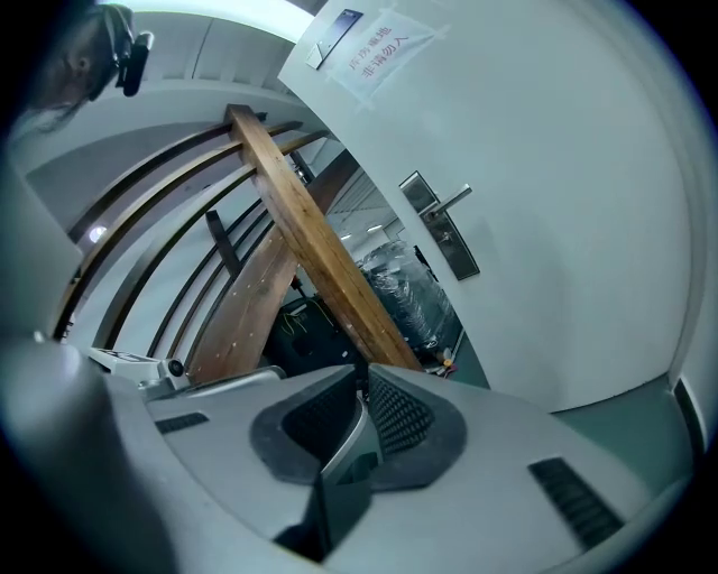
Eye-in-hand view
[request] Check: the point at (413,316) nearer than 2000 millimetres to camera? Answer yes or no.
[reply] yes
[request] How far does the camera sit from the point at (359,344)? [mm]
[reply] around 751 millimetres
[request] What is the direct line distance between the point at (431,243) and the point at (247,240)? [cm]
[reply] around 221.4 centimetres
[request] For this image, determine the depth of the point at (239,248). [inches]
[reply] around 70.2 inches
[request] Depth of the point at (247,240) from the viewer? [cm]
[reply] around 188.1 centimetres
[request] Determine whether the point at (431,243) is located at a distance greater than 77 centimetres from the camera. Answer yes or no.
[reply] no
